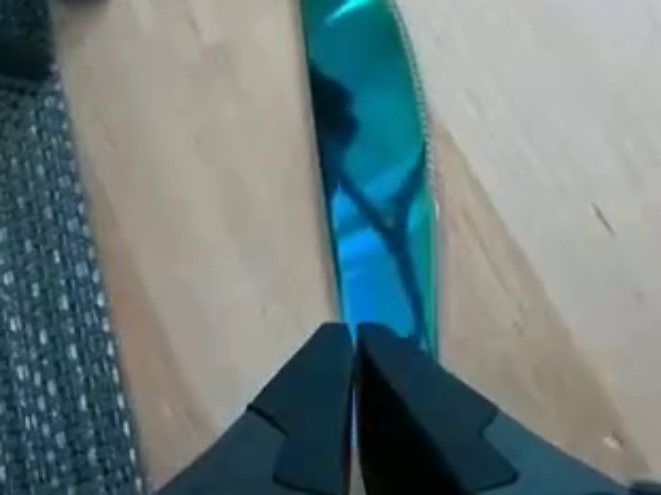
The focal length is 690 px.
From the camera, how far is point 598,107? (in centimetres) A rough figure will do.
=> 12 cm
Work out how far point 324,9 is from the camera's viewpoint. (in centimetres) A rough figure will do.
=> 14 cm
How much distance separates the camera from the teal knife at 370,162? (in centimetres) A rough figure will do.
=> 13 cm
Point 273,351 is how far from the camera? (in centimetres) A rough figure will do.
=> 13 cm
When you look at this photo, can you tell me which of the two, point 307,360 or point 154,330, is positioned farther away from the camera that took it?
=> Point 154,330
Estimate the distance from the camera to point 521,209. (in centimetres) A rough figure will do.
=> 12 cm
How far does point 122,483 lie from the point of view of this shot? (in centimetres) A rough figure will do.
=> 13 cm
How far apart are the teal knife at 370,162 and point 324,9 in real space, point to point? (in centimetres) A rough figure will do.
=> 4 cm
